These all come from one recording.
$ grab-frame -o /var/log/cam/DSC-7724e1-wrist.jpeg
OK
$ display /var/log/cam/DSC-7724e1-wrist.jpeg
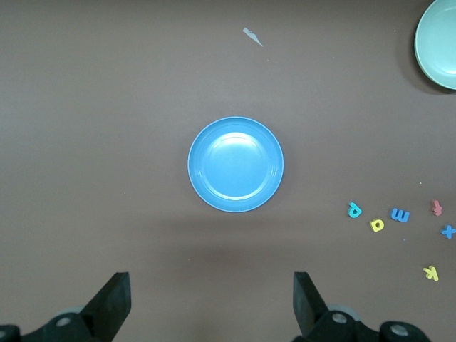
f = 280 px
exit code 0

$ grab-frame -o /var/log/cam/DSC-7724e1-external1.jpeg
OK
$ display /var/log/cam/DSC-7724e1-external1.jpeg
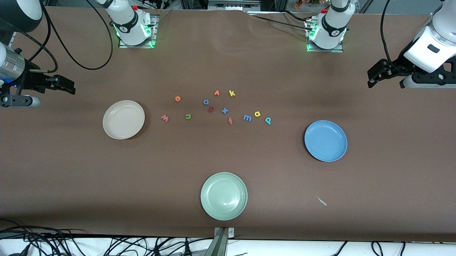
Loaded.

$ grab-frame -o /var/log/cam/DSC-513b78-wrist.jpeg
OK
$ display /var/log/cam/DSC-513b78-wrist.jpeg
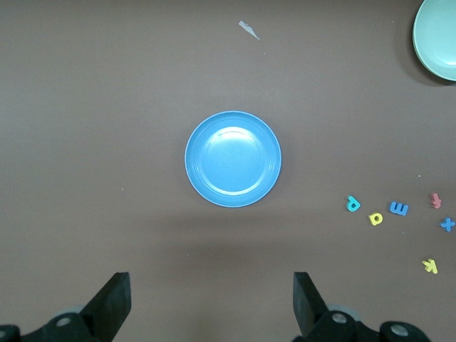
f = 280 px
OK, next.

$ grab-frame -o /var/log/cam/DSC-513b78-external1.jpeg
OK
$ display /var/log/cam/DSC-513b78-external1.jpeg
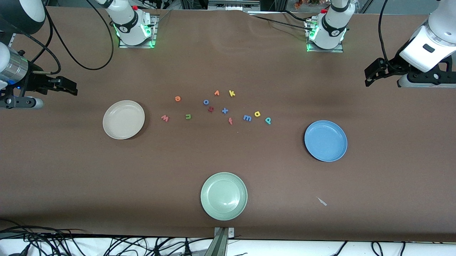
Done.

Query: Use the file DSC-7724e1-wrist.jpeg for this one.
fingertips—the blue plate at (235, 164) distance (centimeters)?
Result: Approximately 42.9 cm.
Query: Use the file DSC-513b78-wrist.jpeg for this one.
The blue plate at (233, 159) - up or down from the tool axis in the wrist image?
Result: Shift up.
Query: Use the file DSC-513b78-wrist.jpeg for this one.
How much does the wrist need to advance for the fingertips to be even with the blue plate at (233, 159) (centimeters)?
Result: Estimated 42.4 cm.
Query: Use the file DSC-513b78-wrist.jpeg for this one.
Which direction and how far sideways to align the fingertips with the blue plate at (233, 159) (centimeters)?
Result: That's 1.6 cm to the right.
